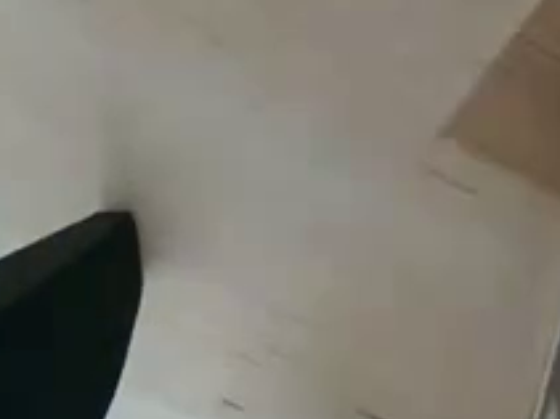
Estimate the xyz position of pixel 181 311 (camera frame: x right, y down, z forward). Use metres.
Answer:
(-0.012, 0.013, 0.116)

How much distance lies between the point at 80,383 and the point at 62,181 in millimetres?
25

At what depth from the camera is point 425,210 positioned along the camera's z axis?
10.8 centimetres

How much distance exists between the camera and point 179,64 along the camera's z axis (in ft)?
0.32

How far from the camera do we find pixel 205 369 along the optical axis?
12.1cm

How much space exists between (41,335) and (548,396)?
0.07 m

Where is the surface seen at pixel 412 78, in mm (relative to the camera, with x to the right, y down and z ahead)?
(16, -15, 99)

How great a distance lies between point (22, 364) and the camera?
82 millimetres

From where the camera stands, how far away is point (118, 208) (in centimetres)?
10.7

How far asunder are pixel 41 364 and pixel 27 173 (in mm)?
29

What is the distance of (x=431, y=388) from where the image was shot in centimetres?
12.2

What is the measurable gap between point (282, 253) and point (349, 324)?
0.01 meters

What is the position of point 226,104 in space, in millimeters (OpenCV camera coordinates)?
(-6, -12, 101)

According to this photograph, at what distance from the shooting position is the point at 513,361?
120mm

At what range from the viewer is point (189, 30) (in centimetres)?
9.7

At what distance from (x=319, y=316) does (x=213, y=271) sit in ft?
0.05

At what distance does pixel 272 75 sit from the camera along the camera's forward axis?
0.324ft
